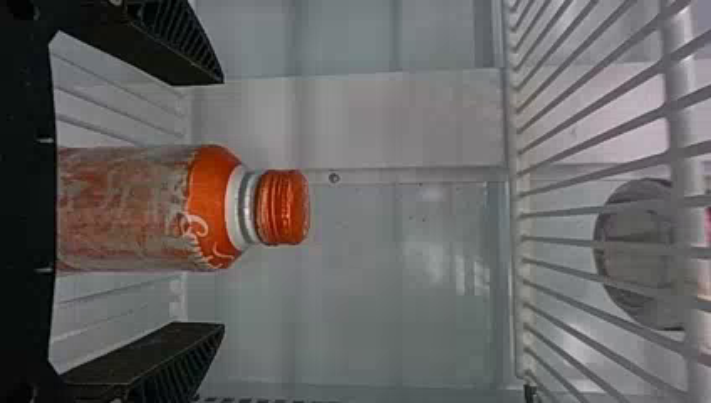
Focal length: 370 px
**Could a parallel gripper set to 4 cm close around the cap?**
Yes.

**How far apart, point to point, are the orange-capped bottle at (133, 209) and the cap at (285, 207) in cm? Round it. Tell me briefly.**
Around 6 cm, point to point.

